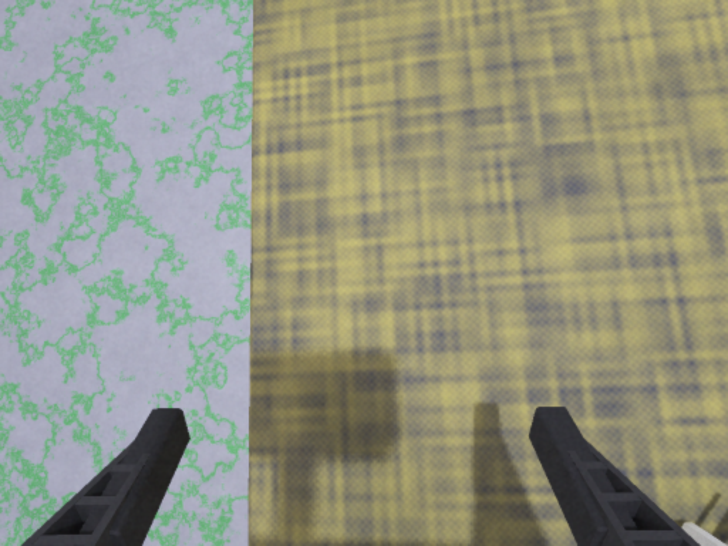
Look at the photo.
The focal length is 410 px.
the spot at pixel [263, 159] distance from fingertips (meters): 0.129
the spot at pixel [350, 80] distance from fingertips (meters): 0.152
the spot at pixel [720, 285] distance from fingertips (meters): 0.145
